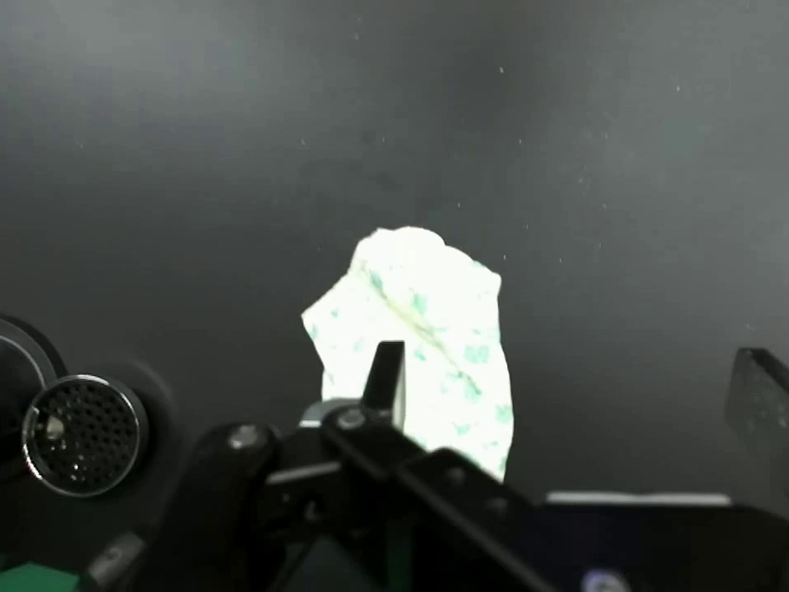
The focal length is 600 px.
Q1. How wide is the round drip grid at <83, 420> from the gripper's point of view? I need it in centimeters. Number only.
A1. 9.4

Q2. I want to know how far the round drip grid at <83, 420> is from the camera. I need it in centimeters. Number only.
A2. 45.9

